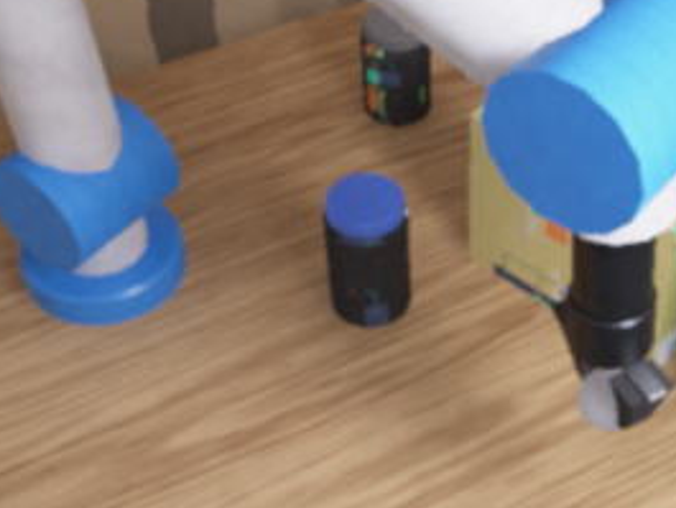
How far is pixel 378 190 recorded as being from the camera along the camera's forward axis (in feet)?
4.03

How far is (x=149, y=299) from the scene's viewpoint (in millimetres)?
1306

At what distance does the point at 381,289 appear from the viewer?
1252 mm

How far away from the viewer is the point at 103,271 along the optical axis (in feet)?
4.27

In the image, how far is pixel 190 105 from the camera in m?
1.50

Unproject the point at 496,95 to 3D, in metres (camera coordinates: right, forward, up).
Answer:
(0.082, 0.781, 0.082)

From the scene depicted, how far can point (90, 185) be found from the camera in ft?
4.03

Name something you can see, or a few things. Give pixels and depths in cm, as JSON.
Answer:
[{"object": "jar", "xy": [368, 251], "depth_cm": 121.7}]

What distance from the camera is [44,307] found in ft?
4.32

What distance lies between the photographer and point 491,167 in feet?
4.07
